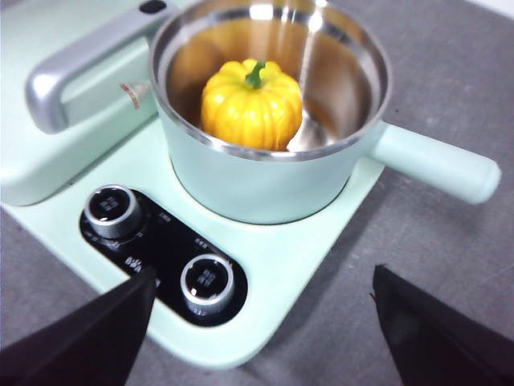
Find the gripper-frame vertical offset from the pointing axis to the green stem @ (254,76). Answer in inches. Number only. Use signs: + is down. -2.1
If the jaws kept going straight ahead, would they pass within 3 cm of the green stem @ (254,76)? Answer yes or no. No
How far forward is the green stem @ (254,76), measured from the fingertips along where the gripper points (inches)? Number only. 6.9
